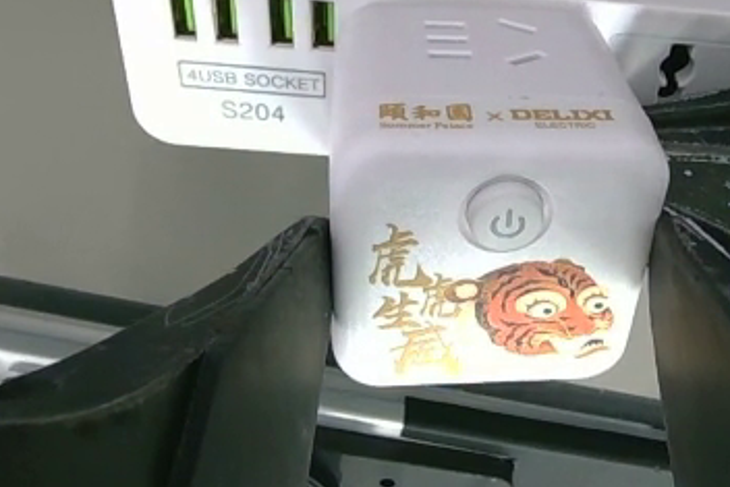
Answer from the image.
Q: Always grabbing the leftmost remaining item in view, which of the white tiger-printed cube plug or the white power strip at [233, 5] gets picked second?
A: The white tiger-printed cube plug
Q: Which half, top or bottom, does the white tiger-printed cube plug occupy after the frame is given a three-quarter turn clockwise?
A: Top
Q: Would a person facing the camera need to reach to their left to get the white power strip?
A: No
